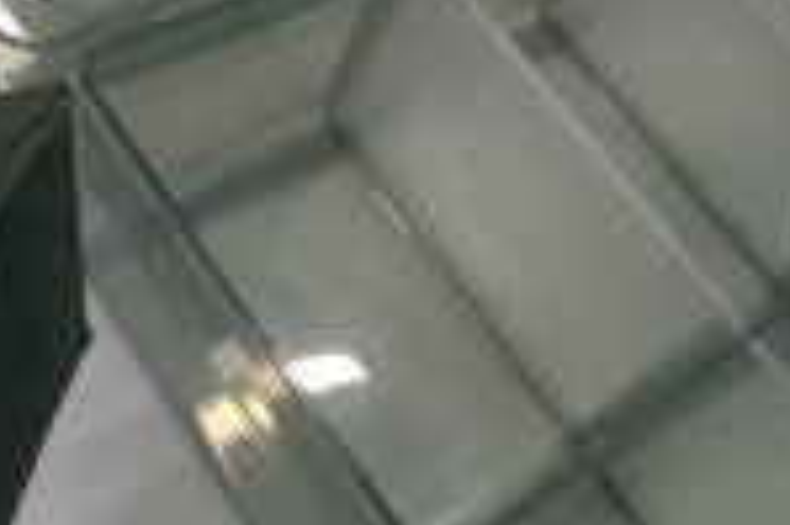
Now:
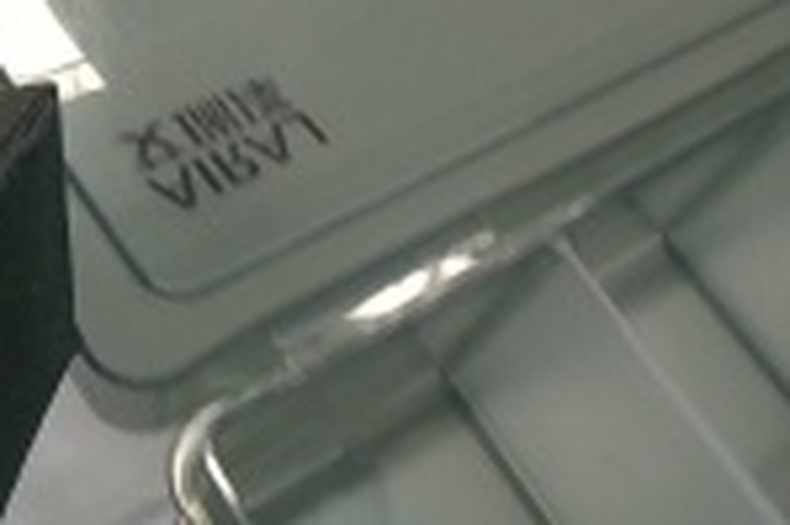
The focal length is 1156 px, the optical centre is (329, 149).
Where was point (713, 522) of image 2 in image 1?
[557, 182]
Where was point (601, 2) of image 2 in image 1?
out of view
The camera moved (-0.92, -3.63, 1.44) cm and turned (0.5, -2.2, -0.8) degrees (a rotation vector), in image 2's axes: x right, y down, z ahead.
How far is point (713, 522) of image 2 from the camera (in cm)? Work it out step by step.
Match in image 1: (557, 182)
Lens distortion: small
Without the rotation = (557, 182) rotated by (-0.5, 2.2, 0.8) degrees = (603, 196)
Parallax in y = 196 − 522 = -326 px
Pixels from centre = 196 − 149 = 47 px
Depth = (focal length × move down − pixels from centre × move ahead) ÷ parallax = (1156 × (-3.63) − 47 × 1.44) ÷ (-326) = (-4196.28 − 67.68) ÷ (-326) = -4263.96 ÷ (-326) = 13.1 cm
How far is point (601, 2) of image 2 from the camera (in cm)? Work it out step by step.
Match in image 1: out of view, so can't triangulate
Depth ≈ 21.8 cm
